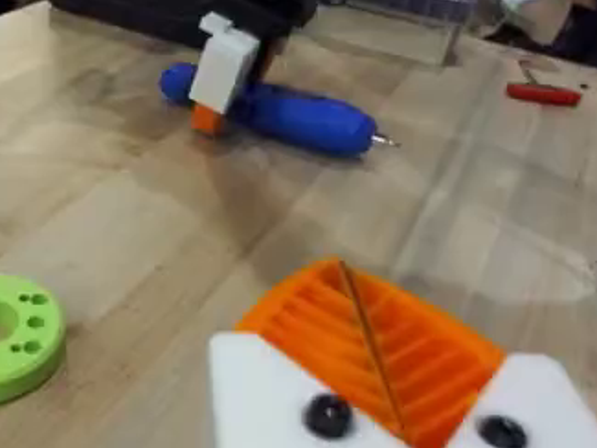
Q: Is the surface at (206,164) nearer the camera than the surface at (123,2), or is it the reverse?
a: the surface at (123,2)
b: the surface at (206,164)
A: b
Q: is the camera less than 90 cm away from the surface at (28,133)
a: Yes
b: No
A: a
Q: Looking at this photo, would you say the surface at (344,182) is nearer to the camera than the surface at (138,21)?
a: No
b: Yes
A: b
